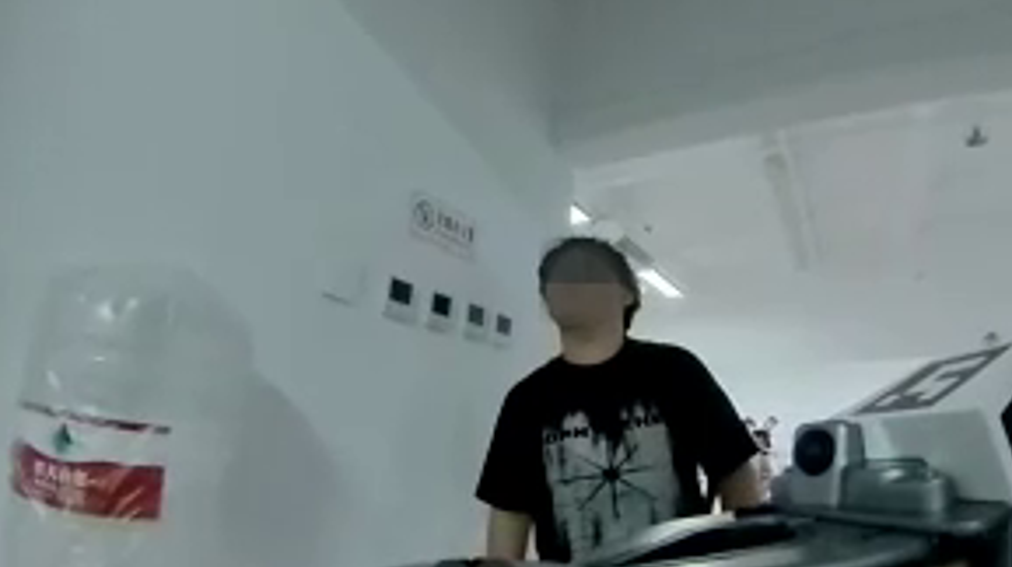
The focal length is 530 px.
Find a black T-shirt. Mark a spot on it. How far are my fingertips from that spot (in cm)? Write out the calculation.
Where the fingertips would meet: pixel (516, 556), depth: about 11.0 cm
Black T-shirt: pixel (611, 449), depth: about 90.7 cm
Forward = object depth - fingertip depth = 90.7 - 11.0 = 79.7 cm
Right of the fingertips: about 22.4 cm
Down from the fingertips: about 18.8 cm
Straight-line distance = sqrt(forward^2 + right^2 + down^2) = sqrt(79.7^2 + 22.4^2 + 18.8^2) = 84.9 cm
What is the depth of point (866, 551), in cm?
12.6
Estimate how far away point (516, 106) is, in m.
1.624
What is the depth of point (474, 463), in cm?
131.5
